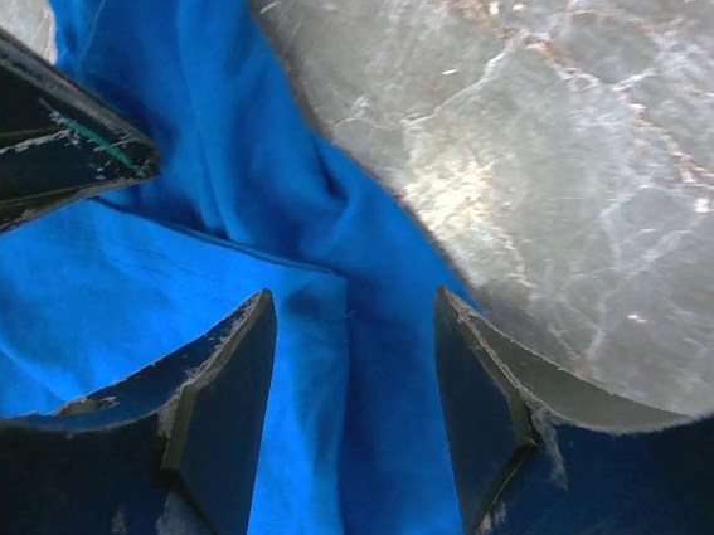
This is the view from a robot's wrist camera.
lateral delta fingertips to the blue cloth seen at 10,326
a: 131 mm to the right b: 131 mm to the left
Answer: b
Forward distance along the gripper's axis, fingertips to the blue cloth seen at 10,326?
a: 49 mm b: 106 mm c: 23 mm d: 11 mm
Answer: c
